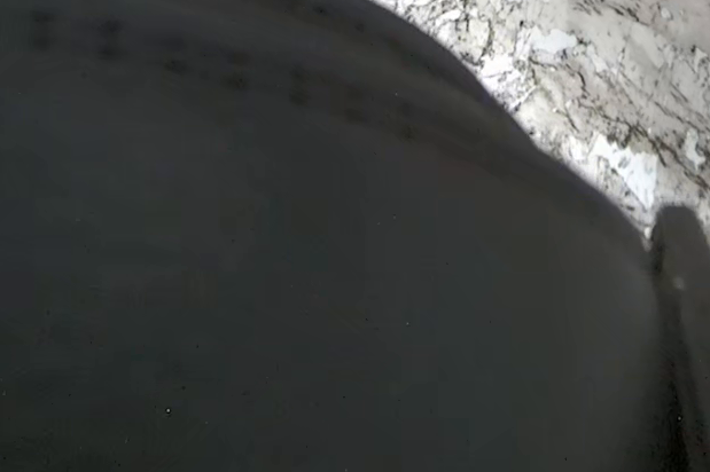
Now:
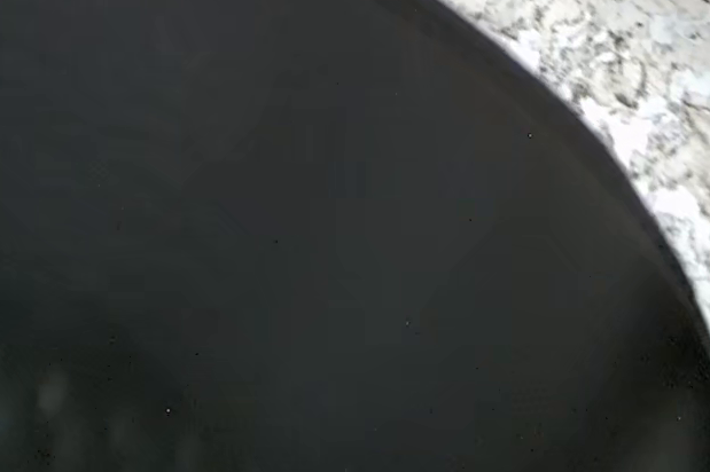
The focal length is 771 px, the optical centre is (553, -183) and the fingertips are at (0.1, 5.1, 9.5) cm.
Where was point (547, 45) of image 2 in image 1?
[392, 2]
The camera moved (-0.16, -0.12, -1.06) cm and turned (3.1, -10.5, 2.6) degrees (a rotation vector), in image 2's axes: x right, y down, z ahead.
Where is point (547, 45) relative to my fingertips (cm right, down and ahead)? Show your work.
In image 1: (392, 2)
Lens distortion: small
With the camera's turn undone = (392, 2) rotated by (-3.1, 10.5, -2.6) degrees = (544, 47)
Shift in x = 544 - 547 = -3 px, too small to triangulate
Depth by eye: about 27.3 cm
Right of the camera: about -0.2 cm
Down from the camera: about 7.5 cm
Offset = (right, down, depth) - fingertips = (-0.2, 7.5, 27.3) - (0.1, 5.1, 9.5) = (-0.3, 2.4, 17.8) cm
Between the fingers? no
